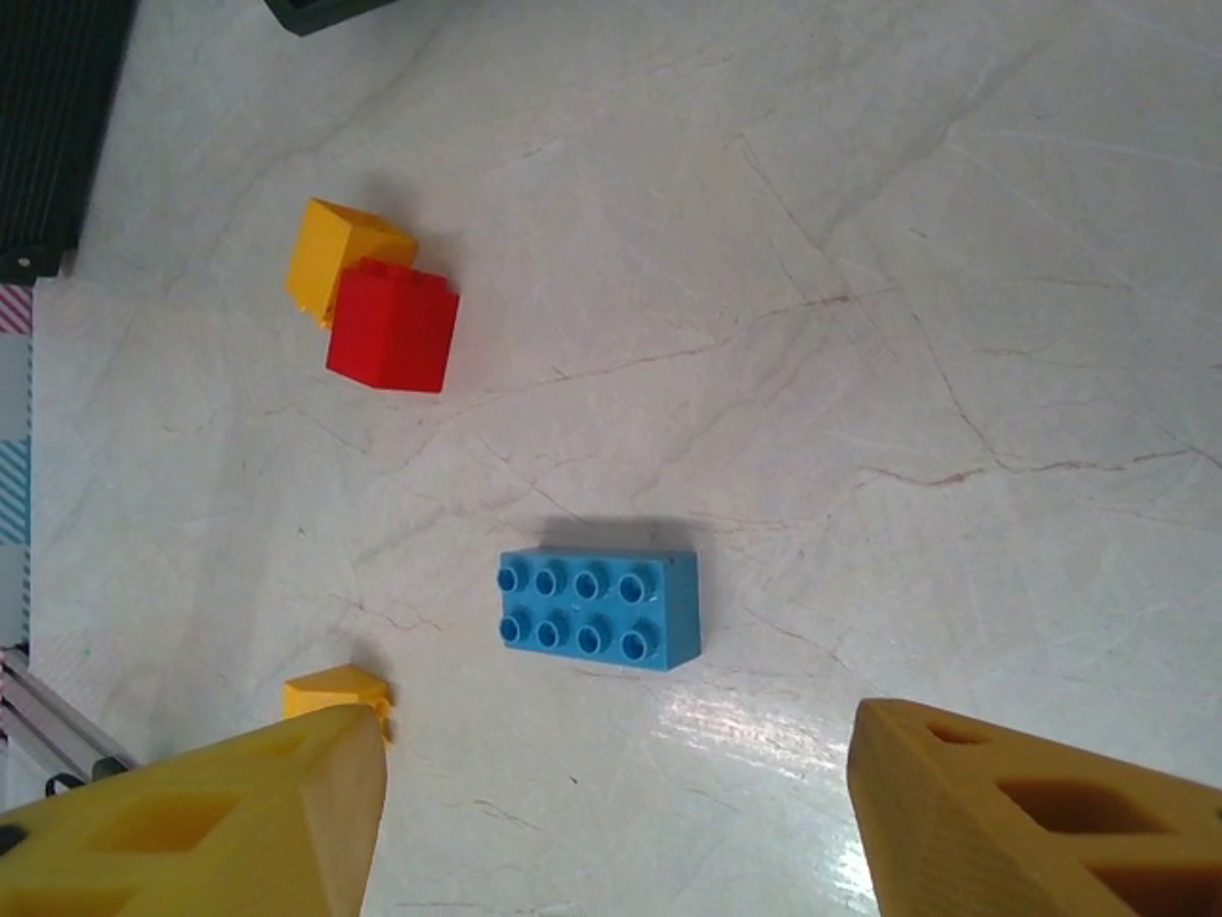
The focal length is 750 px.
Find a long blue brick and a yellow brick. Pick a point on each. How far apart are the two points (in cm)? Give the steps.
Long blue brick: at (602, 608), depth ≈ 22.3 cm
Yellow brick: at (346, 255), depth ≈ 27.7 cm
Offset in the image plane ≈ 15.3 cm
Depth offset = 27.7 - 22.3 = 5.4 cm
Distance = √(offset in the image plane² + depth offset²) = √(15.3² + 5.4²) = 16.2 cm
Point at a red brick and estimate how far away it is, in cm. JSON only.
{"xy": [392, 325], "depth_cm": 26.4}
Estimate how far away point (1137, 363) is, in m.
0.16
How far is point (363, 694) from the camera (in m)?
0.30
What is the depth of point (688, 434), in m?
0.23
